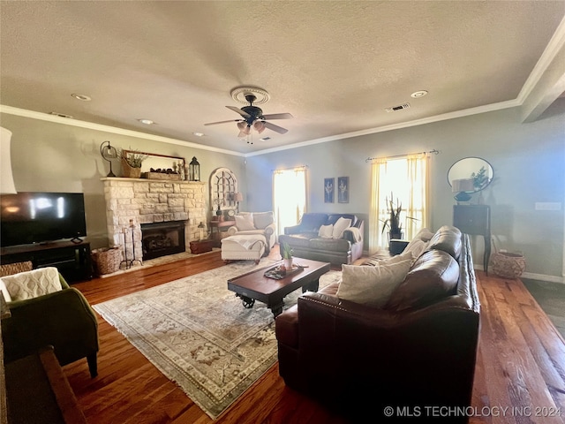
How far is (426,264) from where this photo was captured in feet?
4.61

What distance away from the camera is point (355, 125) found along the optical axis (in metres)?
4.70

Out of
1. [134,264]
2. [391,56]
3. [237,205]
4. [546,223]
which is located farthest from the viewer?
[237,205]

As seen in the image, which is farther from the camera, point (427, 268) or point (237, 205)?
point (237, 205)

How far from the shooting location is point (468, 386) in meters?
1.09

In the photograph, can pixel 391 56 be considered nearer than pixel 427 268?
No

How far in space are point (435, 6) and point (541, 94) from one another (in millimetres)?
2008

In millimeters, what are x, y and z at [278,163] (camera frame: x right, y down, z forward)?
(-113, -1368, 6629)

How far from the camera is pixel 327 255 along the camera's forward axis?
4508mm

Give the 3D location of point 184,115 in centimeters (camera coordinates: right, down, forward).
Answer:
(-163, -162, 390)

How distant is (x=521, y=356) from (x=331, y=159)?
4525mm

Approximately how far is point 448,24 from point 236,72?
6.56 ft

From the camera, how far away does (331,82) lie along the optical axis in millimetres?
2867

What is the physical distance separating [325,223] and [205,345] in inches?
149

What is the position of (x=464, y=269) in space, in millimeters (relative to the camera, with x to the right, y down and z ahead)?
(1252, 397, 1601)

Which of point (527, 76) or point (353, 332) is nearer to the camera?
point (353, 332)

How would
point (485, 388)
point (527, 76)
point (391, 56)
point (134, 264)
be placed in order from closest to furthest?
point (485, 388)
point (391, 56)
point (527, 76)
point (134, 264)

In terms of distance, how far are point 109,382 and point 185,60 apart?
2.88 metres

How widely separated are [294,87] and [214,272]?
3195mm

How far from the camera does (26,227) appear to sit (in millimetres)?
3490

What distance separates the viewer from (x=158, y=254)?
5230 mm

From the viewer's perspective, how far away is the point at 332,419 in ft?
4.63

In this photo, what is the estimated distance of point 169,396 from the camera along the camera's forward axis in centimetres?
159
